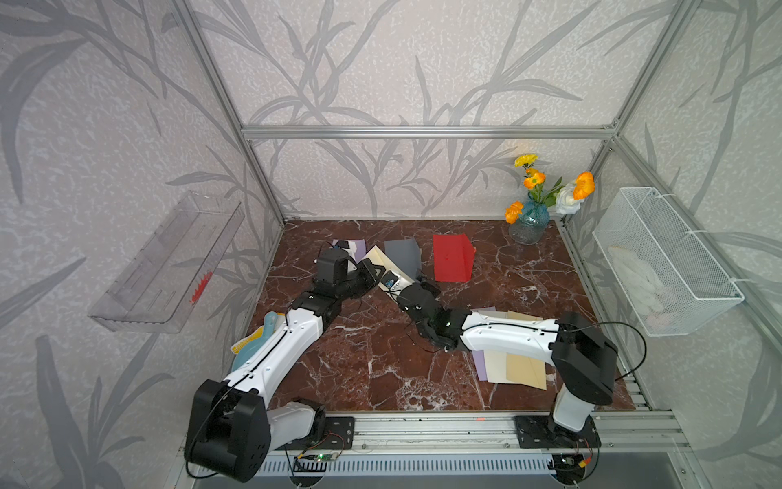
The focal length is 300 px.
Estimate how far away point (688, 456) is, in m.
0.729
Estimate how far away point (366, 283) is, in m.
0.732
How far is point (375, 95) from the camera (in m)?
0.899
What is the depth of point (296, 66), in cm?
83.3
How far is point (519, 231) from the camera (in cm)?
112.2
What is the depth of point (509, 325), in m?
0.542
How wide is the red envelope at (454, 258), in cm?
14.7
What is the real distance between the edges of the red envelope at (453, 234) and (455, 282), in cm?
21.2
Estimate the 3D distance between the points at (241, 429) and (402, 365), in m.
0.516
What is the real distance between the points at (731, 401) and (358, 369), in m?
0.861
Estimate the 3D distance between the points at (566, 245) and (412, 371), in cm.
76.6
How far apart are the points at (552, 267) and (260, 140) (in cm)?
110.1
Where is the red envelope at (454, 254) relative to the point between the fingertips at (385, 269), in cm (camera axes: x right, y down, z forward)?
23.1, -3.2, 29.9
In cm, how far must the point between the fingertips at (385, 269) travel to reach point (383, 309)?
21.0
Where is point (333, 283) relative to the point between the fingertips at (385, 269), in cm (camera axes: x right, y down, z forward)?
-9.2, 1.3, -19.9
